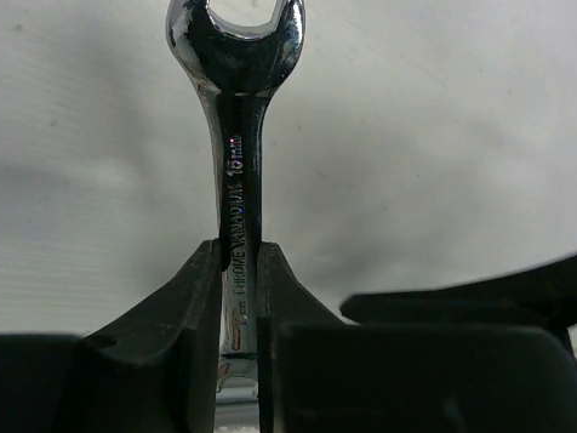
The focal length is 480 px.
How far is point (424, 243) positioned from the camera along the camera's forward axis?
0.32 meters

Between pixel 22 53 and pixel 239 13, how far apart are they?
79 mm

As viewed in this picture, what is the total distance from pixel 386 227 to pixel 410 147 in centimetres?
5.0

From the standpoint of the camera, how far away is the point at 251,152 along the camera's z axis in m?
0.12

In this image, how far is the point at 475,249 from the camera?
36.2 cm

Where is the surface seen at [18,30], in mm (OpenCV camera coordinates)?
(-84, -57, 139)

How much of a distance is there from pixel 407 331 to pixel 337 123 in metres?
0.20

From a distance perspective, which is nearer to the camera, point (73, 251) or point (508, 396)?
point (508, 396)

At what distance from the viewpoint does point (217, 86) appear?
0.11m

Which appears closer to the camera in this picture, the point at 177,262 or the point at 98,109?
the point at 98,109

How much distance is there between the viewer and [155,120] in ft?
0.58

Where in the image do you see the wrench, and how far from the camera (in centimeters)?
(236, 121), 11.7 centimeters

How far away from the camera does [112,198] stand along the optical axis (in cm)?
18.0

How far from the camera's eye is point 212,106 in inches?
4.52

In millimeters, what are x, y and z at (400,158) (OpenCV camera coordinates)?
(62, -33, 268)

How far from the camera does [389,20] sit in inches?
8.69

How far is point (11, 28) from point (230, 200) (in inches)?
3.43

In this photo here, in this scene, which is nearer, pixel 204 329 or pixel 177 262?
pixel 204 329
